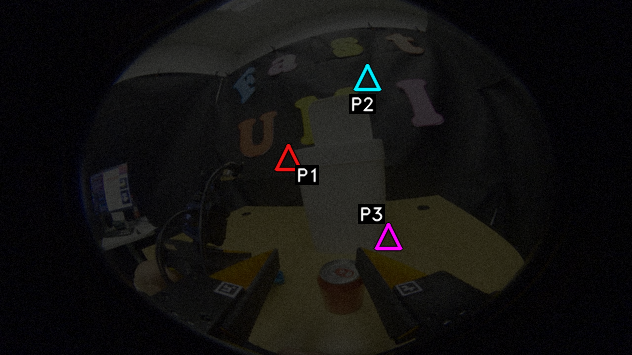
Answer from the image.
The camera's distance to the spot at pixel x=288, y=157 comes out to 82.0 cm.
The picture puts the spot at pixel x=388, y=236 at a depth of 39.2 cm.
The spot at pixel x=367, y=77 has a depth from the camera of 61.2 cm.
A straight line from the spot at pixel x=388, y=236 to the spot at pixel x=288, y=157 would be 64.7 cm long.
